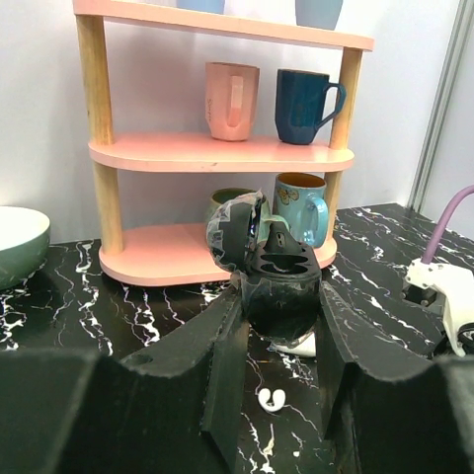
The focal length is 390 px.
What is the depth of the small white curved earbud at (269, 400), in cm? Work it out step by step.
Actual size ≈ 2.7 cm
Edges: (259, 400), (284, 400)
Size in the image = 284 - 259 = 25 px
Distance = focal length * actual size / size in the image = 390 * 2.7 / 25 = 42.1 cm
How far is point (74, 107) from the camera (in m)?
0.579
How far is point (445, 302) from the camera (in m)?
0.303
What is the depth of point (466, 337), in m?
0.303
